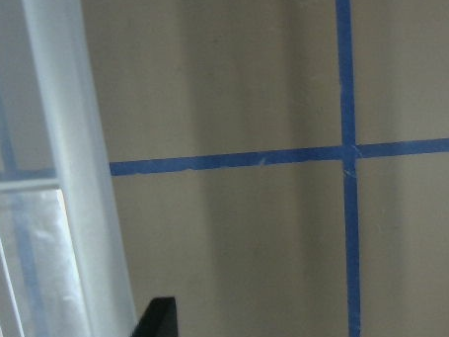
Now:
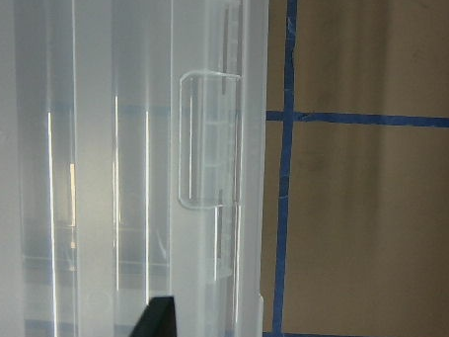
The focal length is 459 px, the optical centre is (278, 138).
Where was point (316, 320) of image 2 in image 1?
out of view
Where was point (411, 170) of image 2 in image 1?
[204, 230]
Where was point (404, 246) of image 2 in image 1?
[213, 330]
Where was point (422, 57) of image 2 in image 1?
[190, 72]
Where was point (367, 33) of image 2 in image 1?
[101, 45]
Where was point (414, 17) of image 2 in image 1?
[167, 13]
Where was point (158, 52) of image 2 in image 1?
out of view
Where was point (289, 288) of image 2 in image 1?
out of view
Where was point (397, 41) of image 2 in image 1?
[147, 51]
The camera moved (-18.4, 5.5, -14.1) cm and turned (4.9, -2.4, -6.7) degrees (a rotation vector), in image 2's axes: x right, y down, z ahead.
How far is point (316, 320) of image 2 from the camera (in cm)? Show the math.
Same point in image 1: out of view, so can't triangulate
Depth by eye: about 48.7 cm
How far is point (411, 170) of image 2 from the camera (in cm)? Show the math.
Same point in image 1: (204, 230)
Lens distortion: small
Without the rotation = (204, 230) rotated by (-4.9, 2.4, 6.7) degrees = (210, 262)
Shift in x = 210 - 411 = -201 px
Pixels from centre = 210 - 278 = -68 px
Depth = (focal length * move right - pixels from centre * move ahead) / shift = (459 * (-18.4) - (-68) * (-14.1)) / (-201) = (-8445.6 - 958.8) / (-201) = -9404.4 / (-201) = 46.8 cm
